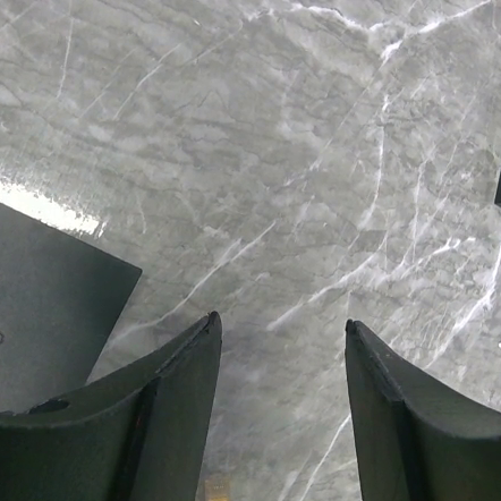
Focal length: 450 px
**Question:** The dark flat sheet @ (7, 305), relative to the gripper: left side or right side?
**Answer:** Left.

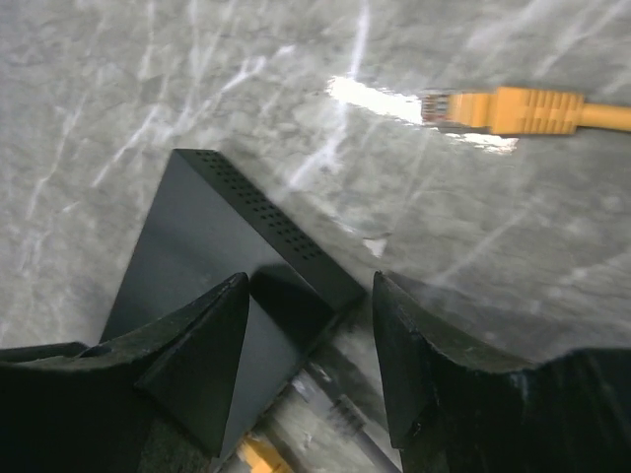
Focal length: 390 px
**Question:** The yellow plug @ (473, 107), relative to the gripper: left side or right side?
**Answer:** Right.

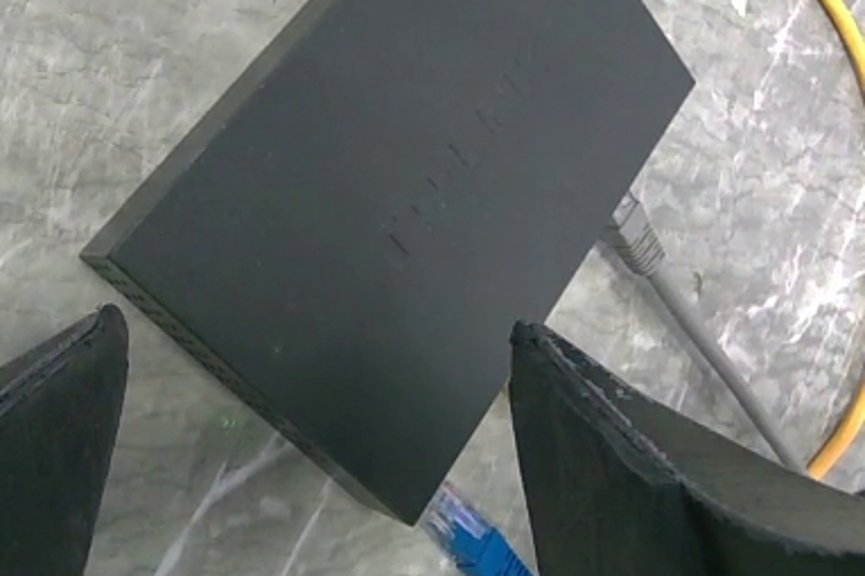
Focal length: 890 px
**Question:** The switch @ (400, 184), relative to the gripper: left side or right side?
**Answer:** Right.

